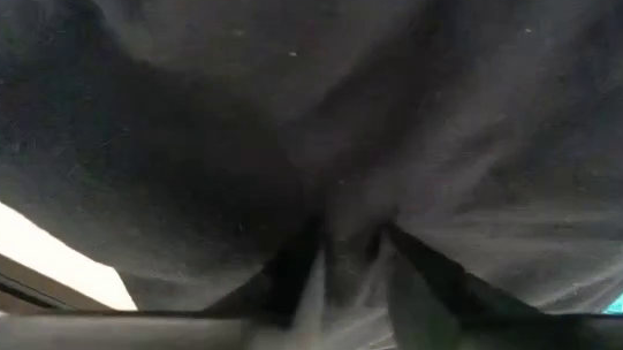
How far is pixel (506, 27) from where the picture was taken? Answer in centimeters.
8.2 cm.
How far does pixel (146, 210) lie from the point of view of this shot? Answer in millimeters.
I'd estimate 101 mm.
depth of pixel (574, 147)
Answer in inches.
Roughly 4.2 in.
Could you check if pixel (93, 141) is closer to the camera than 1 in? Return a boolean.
false
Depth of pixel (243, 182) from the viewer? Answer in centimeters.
It's about 10.2 cm away.
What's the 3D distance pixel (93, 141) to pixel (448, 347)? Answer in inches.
Straight line: 3.5 in.
